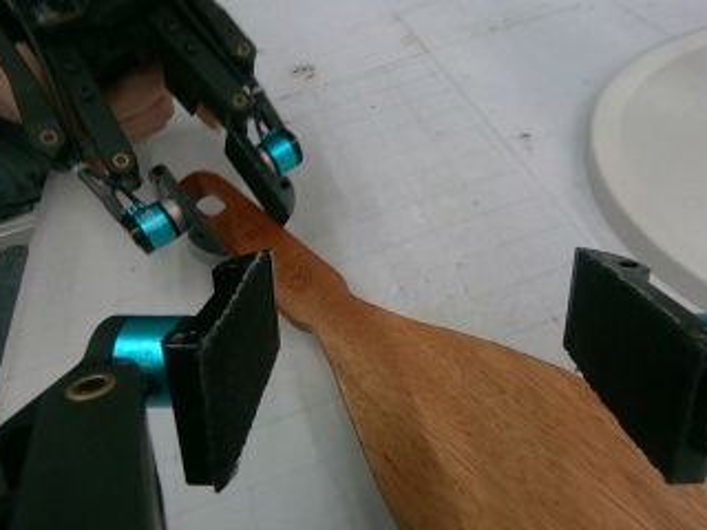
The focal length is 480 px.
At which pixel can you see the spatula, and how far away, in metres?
(480, 431), 0.145 metres

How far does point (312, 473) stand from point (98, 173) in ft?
0.406

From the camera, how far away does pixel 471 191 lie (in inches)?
8.63

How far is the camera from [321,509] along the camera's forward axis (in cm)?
14.8

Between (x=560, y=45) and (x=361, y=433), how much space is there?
25.6 centimetres

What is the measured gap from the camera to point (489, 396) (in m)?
0.151

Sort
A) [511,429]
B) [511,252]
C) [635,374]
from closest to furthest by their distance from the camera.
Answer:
[635,374] < [511,429] < [511,252]

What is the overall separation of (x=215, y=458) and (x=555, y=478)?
10.4 cm

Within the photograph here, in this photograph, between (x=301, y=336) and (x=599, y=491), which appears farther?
(x=301, y=336)

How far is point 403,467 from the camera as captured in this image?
0.144m

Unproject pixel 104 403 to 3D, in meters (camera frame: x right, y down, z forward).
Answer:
(-0.031, 0.018, 0.062)

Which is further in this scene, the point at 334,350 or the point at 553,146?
the point at 553,146

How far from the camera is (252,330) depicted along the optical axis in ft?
0.290

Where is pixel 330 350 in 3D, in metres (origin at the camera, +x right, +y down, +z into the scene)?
(-0.008, 0.030, 0.171)

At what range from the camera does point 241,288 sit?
0.278 ft

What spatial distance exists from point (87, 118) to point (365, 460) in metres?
0.147

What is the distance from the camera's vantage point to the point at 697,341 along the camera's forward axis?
6.5 centimetres

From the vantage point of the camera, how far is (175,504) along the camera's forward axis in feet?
0.518
